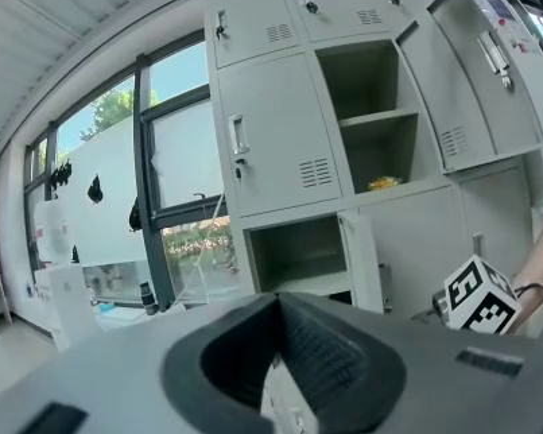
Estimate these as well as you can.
Which of the two, the point at (410,267) or the point at (159,181), is further from the camera?
The point at (159,181)

Can you tell how far the point at (352,152) is from the camera? (in meters) No need to be exact.
Approximately 0.82 metres

The point at (100,322) and the point at (430,216): which is further from the camera?
The point at (100,322)

